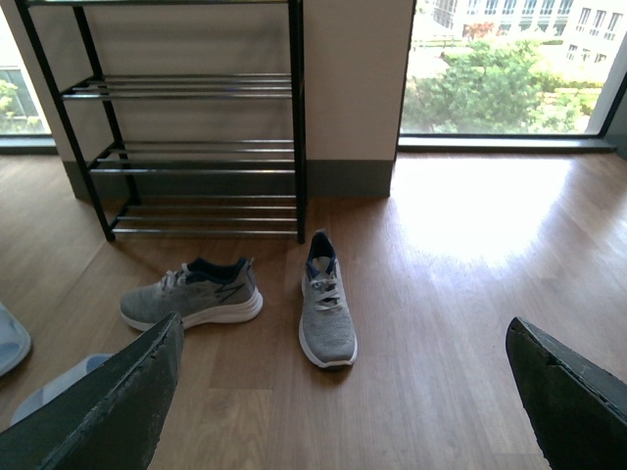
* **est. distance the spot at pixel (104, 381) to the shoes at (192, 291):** 70 centimetres.
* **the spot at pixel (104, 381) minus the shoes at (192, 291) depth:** -66 centimetres.
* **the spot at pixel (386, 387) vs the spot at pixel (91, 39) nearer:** The spot at pixel (386, 387).
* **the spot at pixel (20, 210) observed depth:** 114 centimetres.
